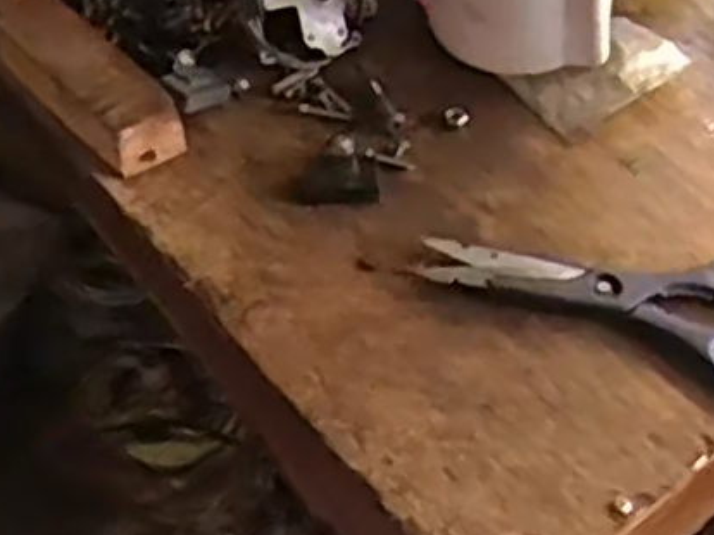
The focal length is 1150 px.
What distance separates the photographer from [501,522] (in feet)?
1.610

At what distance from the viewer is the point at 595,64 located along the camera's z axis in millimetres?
654

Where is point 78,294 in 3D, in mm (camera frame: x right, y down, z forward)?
(-213, 20, 889)

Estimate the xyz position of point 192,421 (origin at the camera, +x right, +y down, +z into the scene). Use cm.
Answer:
(-11.5, 10.7, 81.4)

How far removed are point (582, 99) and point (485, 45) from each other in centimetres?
6.3

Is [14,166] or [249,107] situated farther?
[14,166]

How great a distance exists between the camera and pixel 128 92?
592mm

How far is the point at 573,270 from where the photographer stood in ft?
1.864

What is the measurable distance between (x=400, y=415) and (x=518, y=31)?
0.237 m

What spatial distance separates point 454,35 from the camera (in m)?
0.662

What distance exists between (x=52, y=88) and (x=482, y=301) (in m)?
0.259

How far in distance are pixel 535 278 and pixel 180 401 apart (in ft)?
1.120

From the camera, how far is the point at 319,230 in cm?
58.2

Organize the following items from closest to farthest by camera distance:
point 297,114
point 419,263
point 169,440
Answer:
point 419,263 < point 297,114 < point 169,440

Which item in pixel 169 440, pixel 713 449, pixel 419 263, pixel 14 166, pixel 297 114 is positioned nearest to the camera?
pixel 713 449

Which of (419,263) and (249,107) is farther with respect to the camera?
(249,107)

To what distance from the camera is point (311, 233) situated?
0.582 meters

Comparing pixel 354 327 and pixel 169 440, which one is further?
pixel 169 440

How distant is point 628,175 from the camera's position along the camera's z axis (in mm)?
619

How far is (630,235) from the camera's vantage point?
0.589 m

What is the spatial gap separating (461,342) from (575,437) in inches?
2.76

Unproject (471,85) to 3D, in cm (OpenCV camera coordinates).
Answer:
(6.7, -10.6, 66.3)

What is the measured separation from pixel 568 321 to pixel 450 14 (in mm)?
202
